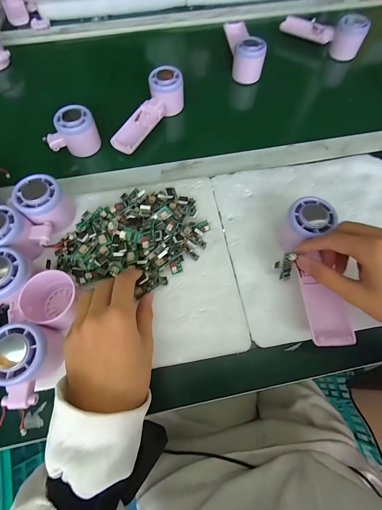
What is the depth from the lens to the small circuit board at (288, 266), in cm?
30.4
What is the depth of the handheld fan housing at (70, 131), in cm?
40.8
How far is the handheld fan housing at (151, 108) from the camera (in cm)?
42.8
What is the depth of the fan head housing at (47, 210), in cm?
32.8
